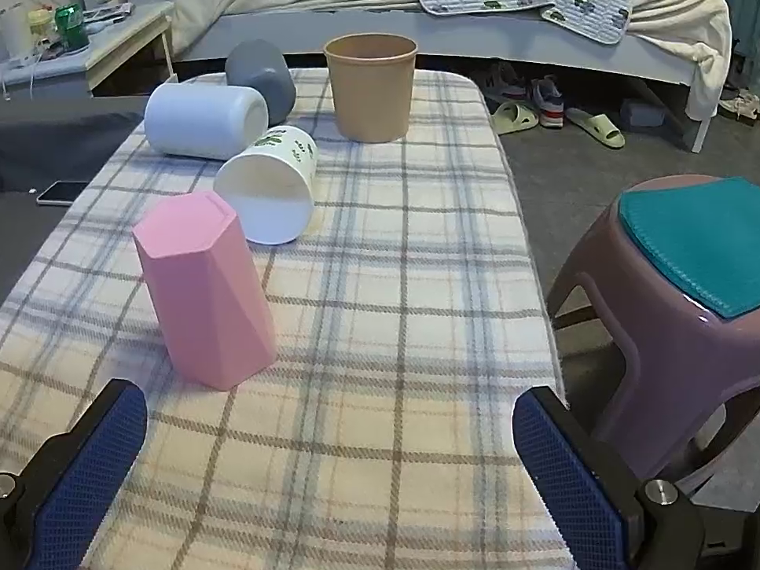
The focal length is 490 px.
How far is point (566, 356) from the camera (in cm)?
82.3
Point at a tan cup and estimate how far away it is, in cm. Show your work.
Pixel: (372, 86)
Edges: (331, 88), (412, 88)
Span in pixels = 412 - 331 = 81 px
True span ≈ 7.6 cm
Depth = focal length × true span / span in pixels = 490 × 7.6 / 81 = 46.0 cm
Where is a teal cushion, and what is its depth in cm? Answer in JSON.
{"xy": [702, 298], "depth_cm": 34.4}
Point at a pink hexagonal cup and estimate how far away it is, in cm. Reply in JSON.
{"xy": [207, 290], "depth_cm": 22.3}
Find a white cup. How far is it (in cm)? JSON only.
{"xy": [207, 121], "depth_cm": 40.9}
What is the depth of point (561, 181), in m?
1.26
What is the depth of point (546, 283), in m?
0.99
